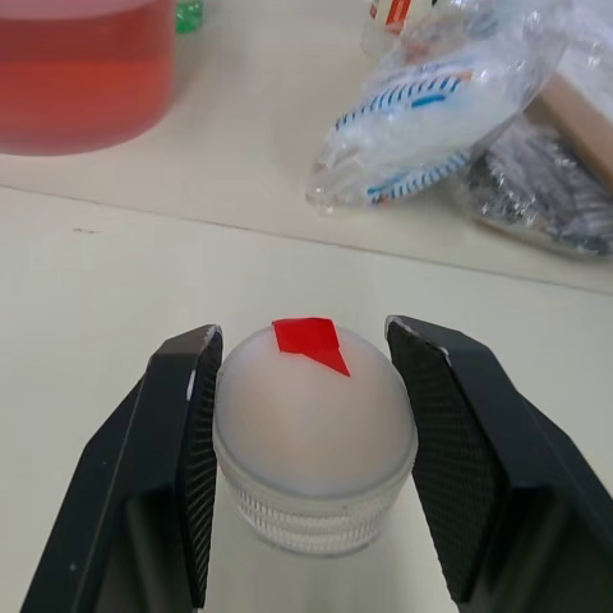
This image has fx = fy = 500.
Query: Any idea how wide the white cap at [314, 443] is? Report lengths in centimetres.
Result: 3.2 cm.
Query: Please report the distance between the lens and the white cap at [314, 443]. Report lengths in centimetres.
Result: 7.7 cm.
